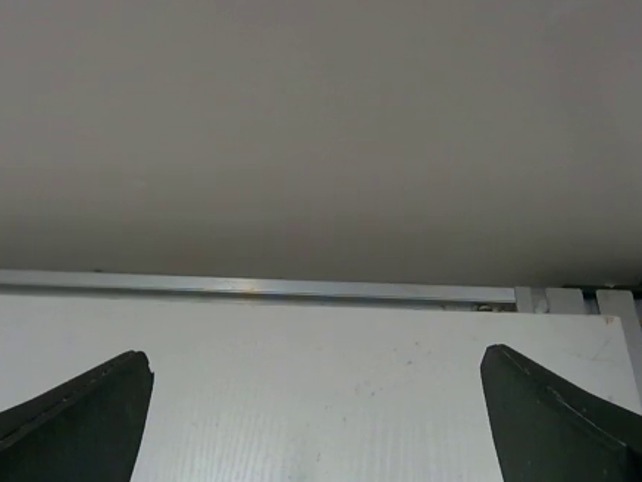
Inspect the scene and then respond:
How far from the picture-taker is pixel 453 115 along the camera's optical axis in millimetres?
283

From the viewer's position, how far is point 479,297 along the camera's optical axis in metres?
0.32

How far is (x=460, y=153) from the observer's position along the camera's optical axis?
302mm

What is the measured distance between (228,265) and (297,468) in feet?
0.52

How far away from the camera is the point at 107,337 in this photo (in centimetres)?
30.3

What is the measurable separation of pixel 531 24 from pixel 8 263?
0.34 metres

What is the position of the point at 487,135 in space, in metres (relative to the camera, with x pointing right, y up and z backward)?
(0.083, 0.052, -0.292)

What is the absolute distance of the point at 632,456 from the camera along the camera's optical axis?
75 mm

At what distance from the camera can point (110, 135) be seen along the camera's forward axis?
30.4 centimetres

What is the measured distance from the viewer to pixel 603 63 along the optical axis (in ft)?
0.84

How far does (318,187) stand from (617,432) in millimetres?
253

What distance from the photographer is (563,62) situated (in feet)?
0.85

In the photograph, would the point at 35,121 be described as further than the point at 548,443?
Yes

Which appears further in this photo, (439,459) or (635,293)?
(635,293)

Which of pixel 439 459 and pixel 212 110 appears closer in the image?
pixel 439 459

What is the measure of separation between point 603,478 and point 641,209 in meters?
0.29

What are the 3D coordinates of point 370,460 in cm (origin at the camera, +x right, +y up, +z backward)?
(2.3, -10.1, -26.0)

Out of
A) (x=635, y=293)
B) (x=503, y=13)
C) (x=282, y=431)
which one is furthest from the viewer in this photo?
(x=635, y=293)

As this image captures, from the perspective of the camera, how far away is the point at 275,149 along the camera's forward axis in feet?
1.00

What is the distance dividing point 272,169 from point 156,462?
0.519ft

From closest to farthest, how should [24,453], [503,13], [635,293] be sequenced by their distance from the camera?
[24,453], [503,13], [635,293]

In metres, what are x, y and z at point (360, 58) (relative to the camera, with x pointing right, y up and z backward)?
(0.018, 0.080, -0.262)

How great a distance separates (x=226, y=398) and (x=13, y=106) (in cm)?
17.7
